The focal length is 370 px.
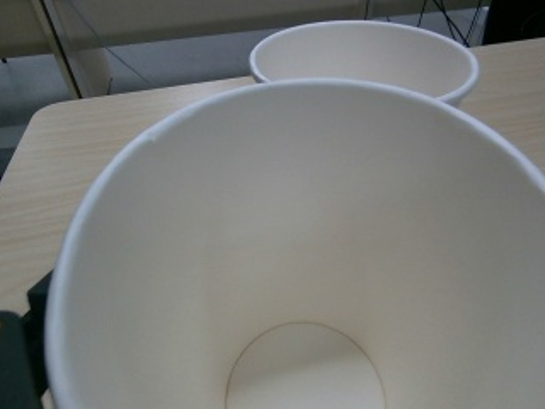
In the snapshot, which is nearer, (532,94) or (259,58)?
(259,58)

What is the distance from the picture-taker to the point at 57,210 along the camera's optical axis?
244 mm

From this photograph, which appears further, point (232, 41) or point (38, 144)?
point (232, 41)

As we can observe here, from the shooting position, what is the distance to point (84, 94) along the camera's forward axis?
1399 millimetres

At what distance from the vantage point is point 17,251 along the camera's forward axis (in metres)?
0.217

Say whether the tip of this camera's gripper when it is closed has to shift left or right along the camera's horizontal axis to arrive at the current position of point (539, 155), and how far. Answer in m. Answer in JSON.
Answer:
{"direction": "right", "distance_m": 0.193}

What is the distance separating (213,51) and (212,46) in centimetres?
7.3

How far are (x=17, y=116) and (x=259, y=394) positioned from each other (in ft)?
6.346

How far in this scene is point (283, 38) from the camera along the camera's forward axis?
0.168 m

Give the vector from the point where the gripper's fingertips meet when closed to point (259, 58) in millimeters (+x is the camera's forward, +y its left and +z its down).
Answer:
(43, 15, -69)

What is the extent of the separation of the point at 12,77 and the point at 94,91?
2.775 feet

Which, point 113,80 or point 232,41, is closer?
point 113,80

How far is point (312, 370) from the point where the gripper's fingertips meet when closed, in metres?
0.063

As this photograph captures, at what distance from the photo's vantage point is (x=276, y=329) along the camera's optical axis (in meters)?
0.157

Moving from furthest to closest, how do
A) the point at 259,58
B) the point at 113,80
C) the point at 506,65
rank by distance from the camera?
the point at 113,80 > the point at 506,65 > the point at 259,58

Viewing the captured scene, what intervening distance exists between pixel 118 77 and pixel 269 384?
193.0cm

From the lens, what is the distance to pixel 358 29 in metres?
0.175

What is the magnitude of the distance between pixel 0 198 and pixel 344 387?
0.256m

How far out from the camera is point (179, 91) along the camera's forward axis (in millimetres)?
376

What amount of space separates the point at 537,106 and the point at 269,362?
1.126 feet

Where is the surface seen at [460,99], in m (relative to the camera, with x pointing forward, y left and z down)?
(0.125, -0.064, -0.036)

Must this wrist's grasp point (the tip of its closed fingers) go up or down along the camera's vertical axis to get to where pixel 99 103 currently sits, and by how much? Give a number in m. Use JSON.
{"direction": "up", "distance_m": 0.108}

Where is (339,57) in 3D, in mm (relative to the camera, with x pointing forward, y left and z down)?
(180, -33, -72)

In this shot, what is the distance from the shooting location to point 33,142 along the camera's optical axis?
0.308 m

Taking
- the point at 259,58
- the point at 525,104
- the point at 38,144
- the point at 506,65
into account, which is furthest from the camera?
the point at 506,65

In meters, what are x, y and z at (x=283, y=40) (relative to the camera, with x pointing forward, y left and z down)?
(0.168, -0.005, -0.075)

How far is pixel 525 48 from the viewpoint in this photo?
445 millimetres
